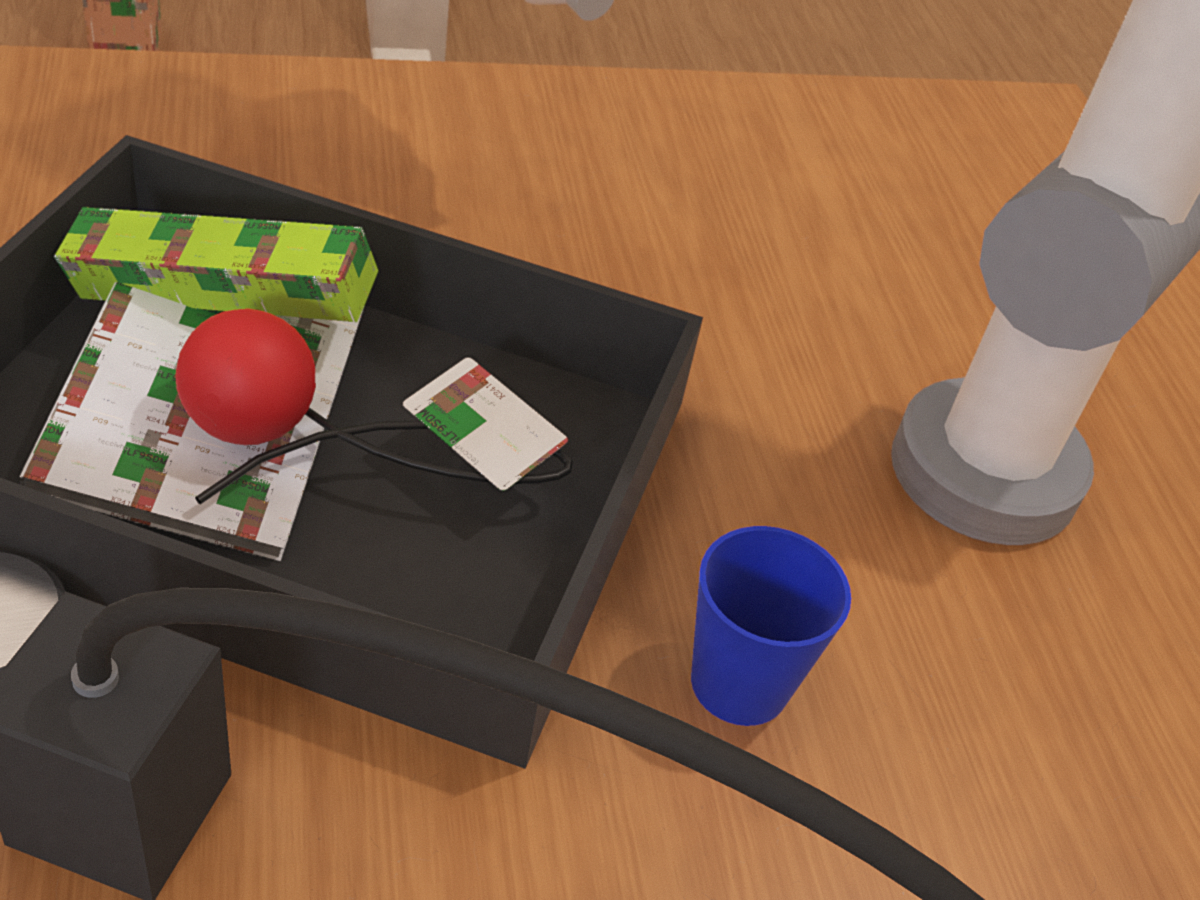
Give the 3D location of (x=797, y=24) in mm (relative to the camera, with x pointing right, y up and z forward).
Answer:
(437, 942, 3087)

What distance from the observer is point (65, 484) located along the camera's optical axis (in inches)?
29.57

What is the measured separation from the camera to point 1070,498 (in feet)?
2.820

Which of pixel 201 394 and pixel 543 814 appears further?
pixel 201 394

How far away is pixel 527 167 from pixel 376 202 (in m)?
0.129

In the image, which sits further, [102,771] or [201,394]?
[201,394]

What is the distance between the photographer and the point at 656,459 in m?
0.872

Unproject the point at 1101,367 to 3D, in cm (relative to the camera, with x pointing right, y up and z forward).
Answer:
(29.1, 4.8, 81.0)

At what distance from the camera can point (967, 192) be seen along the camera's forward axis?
3.778 ft

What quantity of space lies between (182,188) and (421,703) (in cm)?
41.8

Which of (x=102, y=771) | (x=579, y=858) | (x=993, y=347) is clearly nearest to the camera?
(x=102, y=771)

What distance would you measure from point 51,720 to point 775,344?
22.28 inches

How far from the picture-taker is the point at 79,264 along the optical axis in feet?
2.728

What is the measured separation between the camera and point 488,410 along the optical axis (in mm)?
820

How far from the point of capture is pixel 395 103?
112.6cm

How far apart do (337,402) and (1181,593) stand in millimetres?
538

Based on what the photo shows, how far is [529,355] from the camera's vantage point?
92.6 cm
